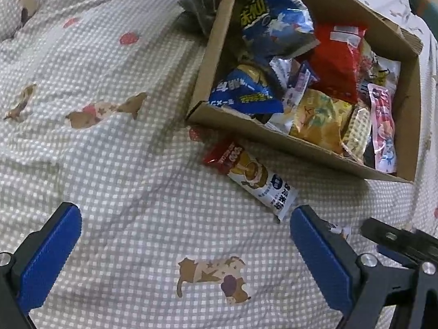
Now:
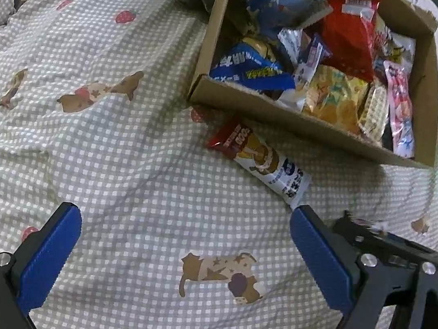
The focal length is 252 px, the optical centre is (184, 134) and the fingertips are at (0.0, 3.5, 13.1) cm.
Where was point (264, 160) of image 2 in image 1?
[254, 175]
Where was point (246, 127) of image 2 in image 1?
[239, 146]
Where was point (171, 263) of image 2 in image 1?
[169, 266]
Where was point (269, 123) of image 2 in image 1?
[260, 142]
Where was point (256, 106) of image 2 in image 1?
[249, 128]
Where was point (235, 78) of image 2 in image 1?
[230, 102]
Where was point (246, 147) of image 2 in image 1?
[238, 164]
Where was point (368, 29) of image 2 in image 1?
[354, 55]
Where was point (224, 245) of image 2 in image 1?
[216, 250]
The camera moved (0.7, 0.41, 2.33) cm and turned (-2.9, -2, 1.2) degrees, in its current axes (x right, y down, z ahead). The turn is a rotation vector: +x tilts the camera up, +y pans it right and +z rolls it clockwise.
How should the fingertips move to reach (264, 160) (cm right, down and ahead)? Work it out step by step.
Match in image 1: (254, 175)
Lens distortion: small
With the camera's turn undone = (254, 175) rotated by (2.9, 2, -1.2) degrees = (264, 161)
Shift in y = 161 − 160 = 1 px, too small to triangulate
Depth by eye ≈ 20.9 cm
Right of the camera ≈ 6.8 cm
Down from the camera ≈ 2.2 cm
Offset = (right, down, depth) − fingertips = (6.8, 2.2, 20.9) − (0.0, 3.5, 13.1) = (6.8, -1.3, 7.8) cm
Between the fingers? no
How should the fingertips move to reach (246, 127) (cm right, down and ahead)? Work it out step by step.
Match in image 1: (239, 146)
Lens distortion: small
With the camera's turn undone = (239, 146) rotated by (2.9, 2, -1.2) degrees = (248, 132)
Shift in y = 132 − 127 = 5 px, too small to triangulate
Depth by eye ≈ 22.1 cm
Right of the camera = (x − centre x) × depth / focal length = (246 − 184) × 22.1 / 252 = 5.4 cm
Down from the camera = (y − centre y) × depth / focal length = (127 − 134) × 22.1 / 252 = -0.6 cm
Offset = (right, down, depth) − fingertips = (5.4, -0.6, 22.1) − (0.0, 3.5, 13.1) = (5.4, -4.1, 9.0) cm
Between the fingers? no
